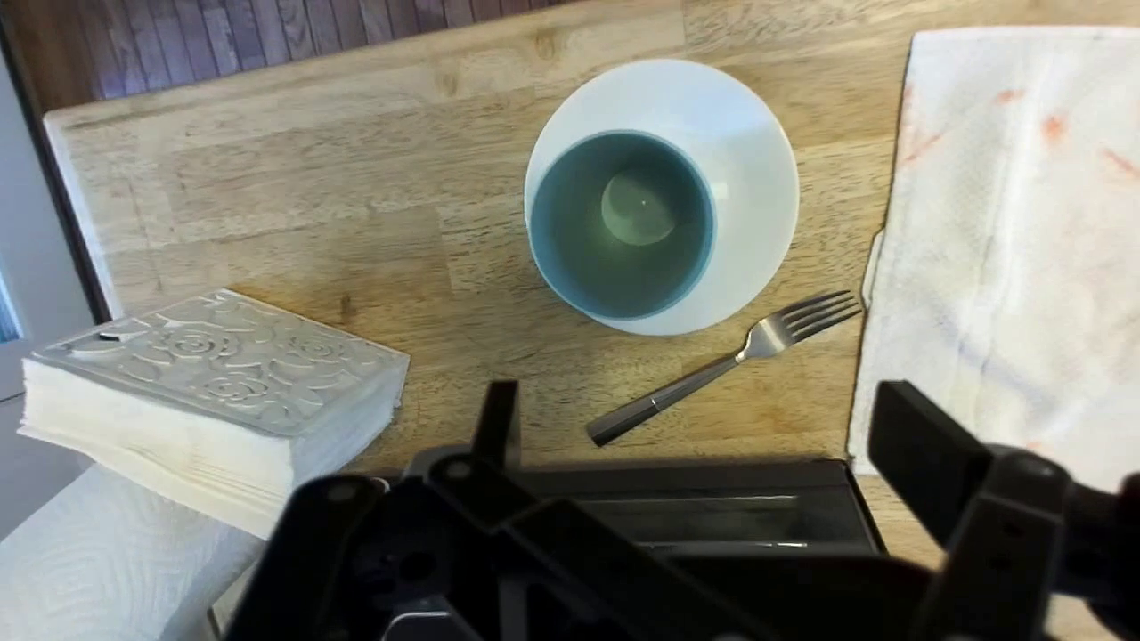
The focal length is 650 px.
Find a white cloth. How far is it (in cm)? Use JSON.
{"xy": [997, 266], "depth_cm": 40.2}
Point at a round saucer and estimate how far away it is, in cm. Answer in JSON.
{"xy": [756, 196], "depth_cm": 41.2}
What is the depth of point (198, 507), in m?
0.33
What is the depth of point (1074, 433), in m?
0.42
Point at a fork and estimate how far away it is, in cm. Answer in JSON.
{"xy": [678, 392], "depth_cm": 46.1}
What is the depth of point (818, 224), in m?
0.42
